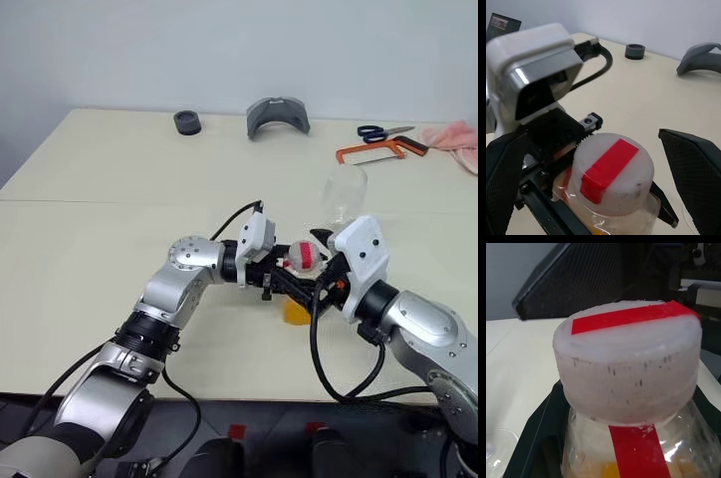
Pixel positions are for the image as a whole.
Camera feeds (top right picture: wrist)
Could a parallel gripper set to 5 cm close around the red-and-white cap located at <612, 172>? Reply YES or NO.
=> YES
